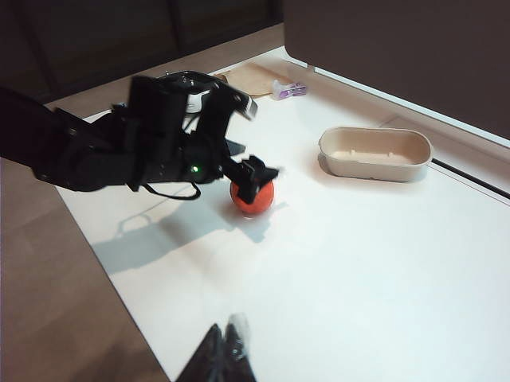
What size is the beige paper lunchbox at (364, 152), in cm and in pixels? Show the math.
Real span ≈ 18.6 cm
Edge pixels: (321, 150), (432, 157)
Apparent span = sqrt((432 - 321)^2 + (157 - 150)^2) = 111 px
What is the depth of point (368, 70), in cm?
84.3
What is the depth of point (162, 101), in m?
0.369
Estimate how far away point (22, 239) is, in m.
1.568
